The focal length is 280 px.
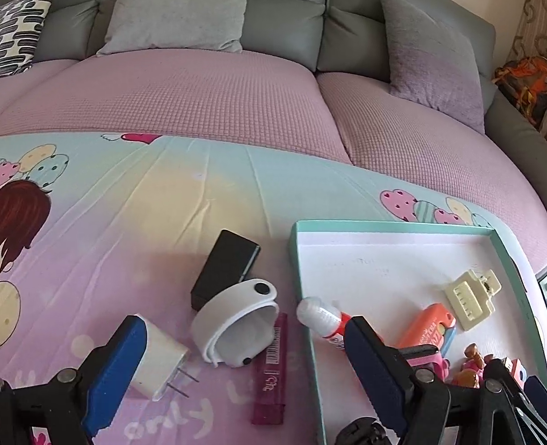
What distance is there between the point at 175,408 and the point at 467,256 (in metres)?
0.337

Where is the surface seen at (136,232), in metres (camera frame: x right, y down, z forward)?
(-0.116, 0.007, 0.213)

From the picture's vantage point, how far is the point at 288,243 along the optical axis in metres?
0.228

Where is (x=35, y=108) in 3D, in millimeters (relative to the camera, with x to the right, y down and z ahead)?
(-451, -242, 351)

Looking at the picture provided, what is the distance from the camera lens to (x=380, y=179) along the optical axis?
339mm

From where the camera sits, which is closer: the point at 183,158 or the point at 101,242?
the point at 101,242

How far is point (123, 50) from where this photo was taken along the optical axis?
0.551 m

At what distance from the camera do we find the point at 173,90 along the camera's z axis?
1.336 ft

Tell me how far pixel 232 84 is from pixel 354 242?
0.377 metres

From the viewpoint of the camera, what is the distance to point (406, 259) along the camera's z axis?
0.819ft

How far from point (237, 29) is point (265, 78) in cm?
26.0

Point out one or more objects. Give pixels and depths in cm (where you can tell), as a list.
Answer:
- black box (225, 269): 17.1 cm
- maroon tube (271, 380): 15.4 cm
- white wristband (236, 322)
- white charger plug (157, 362): 13.5 cm

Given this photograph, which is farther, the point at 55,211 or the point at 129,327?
the point at 55,211

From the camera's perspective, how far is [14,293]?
0.147 meters

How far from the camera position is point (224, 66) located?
523 mm

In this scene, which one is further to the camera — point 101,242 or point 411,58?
point 411,58

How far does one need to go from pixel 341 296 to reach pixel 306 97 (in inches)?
16.50

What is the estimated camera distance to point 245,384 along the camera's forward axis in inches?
6.21
